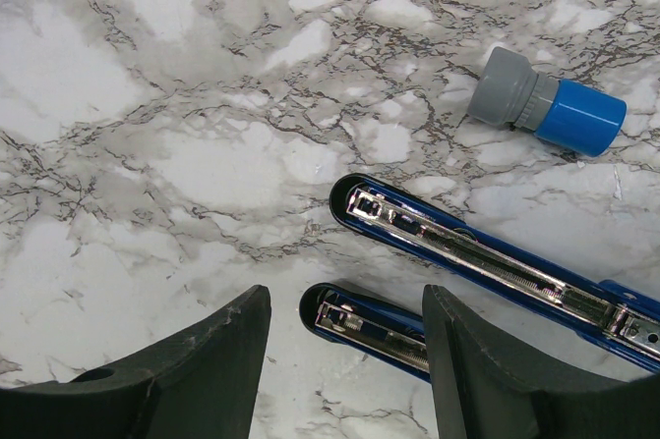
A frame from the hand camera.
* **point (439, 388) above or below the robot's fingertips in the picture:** below
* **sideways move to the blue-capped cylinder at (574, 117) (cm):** 10 right
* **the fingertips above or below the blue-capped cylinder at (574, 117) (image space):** below
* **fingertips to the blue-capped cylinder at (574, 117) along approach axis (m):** 0.08
